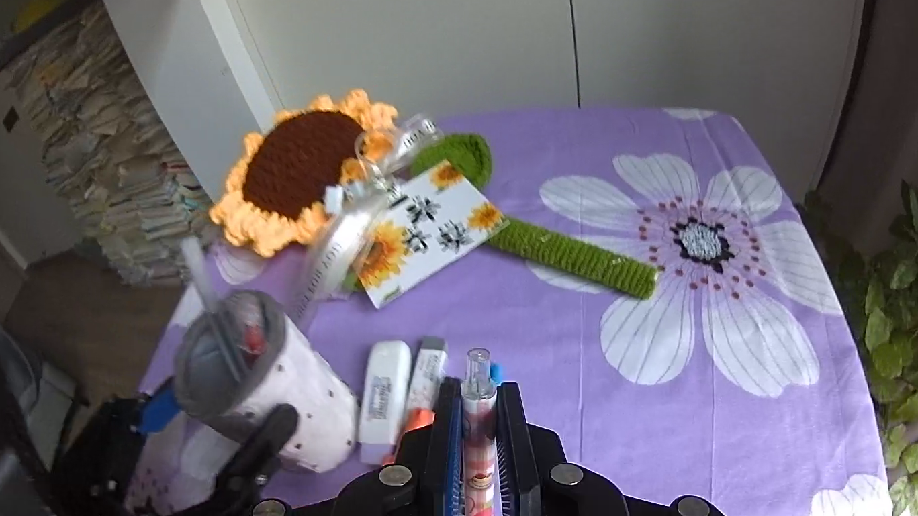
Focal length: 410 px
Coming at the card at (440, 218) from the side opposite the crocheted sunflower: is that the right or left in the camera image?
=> right
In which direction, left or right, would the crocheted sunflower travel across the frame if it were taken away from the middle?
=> left
